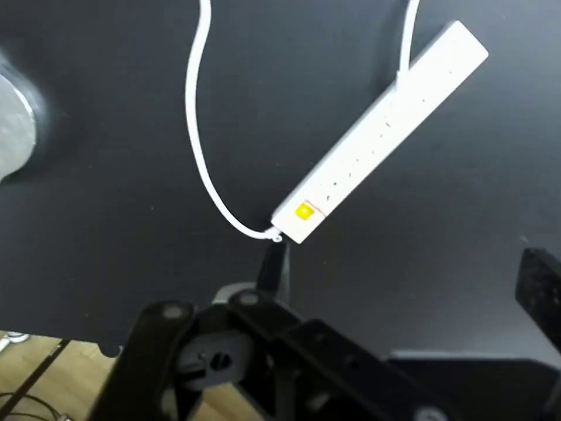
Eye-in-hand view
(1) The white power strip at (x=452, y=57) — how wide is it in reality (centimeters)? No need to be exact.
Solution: It measures about 6 centimeters.
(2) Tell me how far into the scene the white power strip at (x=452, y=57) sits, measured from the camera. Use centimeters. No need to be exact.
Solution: Roughly 48 centimeters.
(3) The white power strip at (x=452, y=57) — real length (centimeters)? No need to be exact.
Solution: About 33 centimeters.
